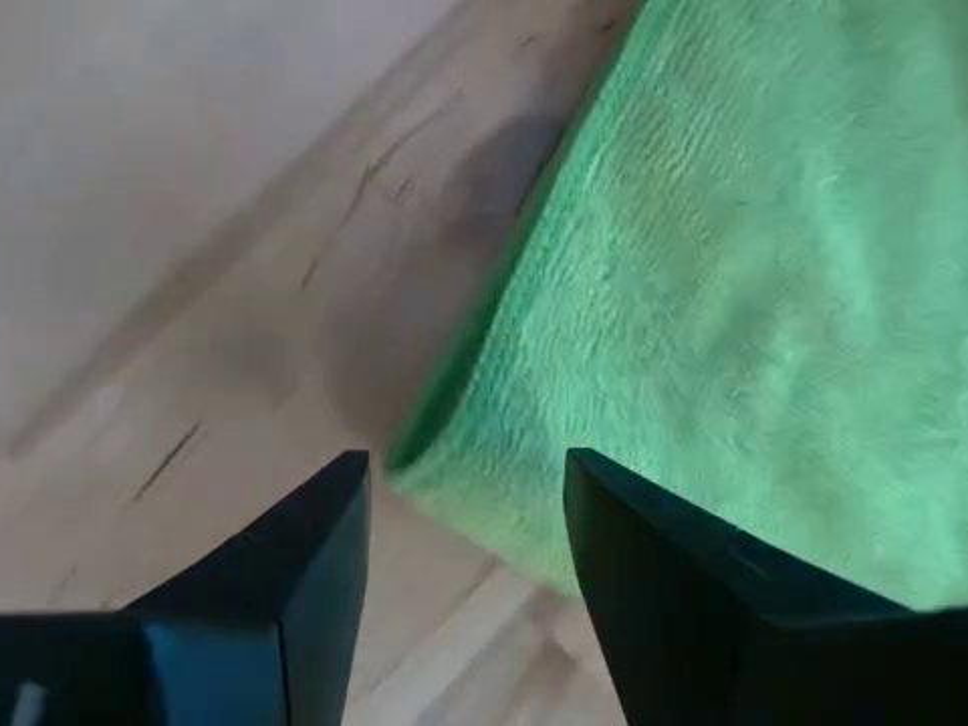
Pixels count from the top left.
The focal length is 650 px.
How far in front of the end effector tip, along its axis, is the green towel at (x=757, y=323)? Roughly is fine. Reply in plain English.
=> The approach depth from the fingertips to the green towel at (x=757, y=323) is about 4 centimeters.
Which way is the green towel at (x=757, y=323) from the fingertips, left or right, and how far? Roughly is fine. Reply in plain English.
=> I need to move sideways to line up with the green towel at (x=757, y=323), and the move is 7 centimeters to the right.
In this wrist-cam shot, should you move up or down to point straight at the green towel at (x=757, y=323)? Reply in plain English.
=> As shown by the wrist cam, the gripper reaches the green towel at (x=757, y=323) in aim by moving up.
